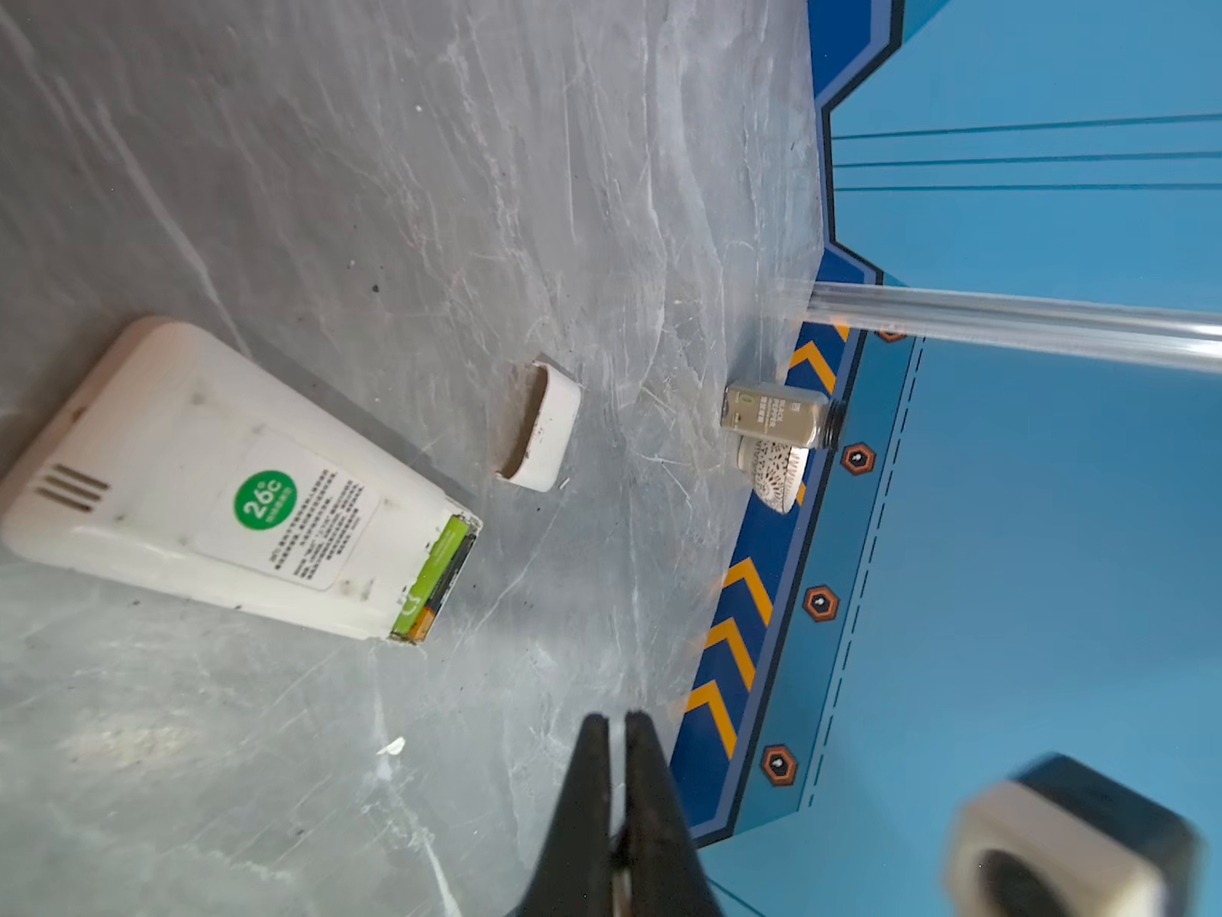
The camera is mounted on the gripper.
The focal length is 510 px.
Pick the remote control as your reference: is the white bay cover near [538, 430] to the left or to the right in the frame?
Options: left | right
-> right
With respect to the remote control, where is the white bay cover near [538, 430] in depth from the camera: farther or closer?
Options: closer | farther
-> farther
